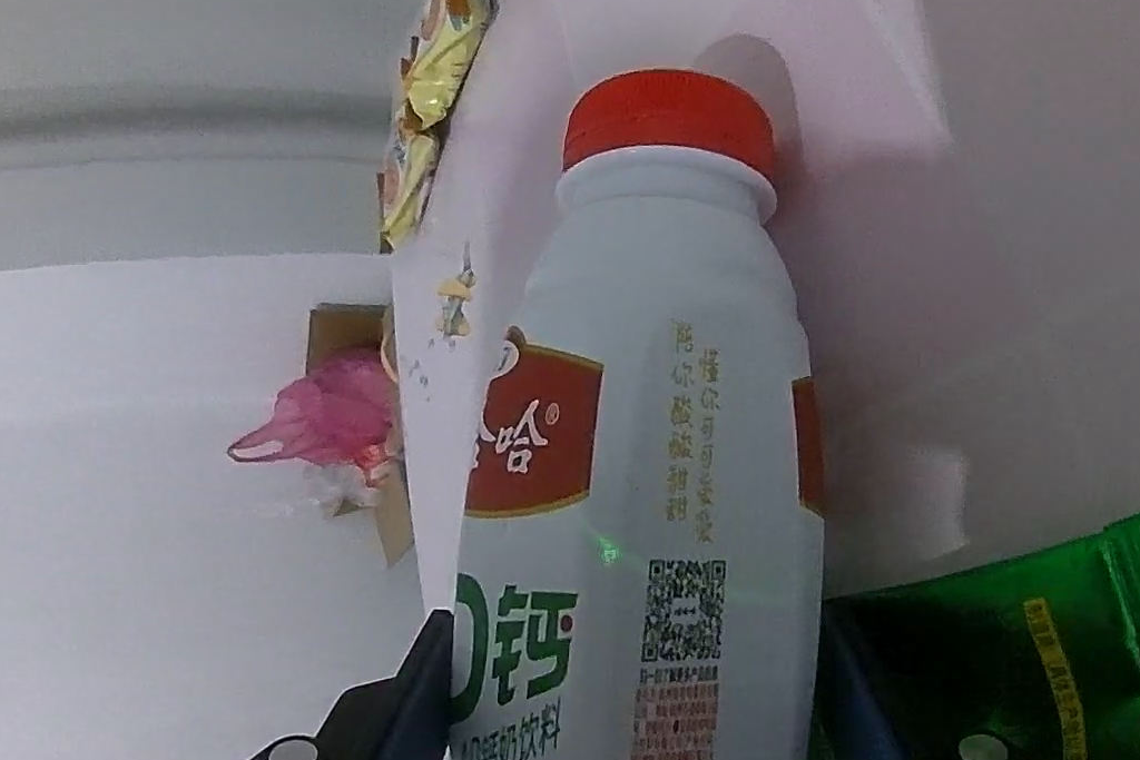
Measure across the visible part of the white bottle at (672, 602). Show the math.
True span: about 5.6 cm
Edge pixels: (456, 586), (821, 614)
Span in the image = sqrt((821 - 456)^2 + (614 - 586)^2) = 366 px
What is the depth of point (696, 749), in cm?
8.6
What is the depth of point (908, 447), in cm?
10.9
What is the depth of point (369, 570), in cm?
155.9
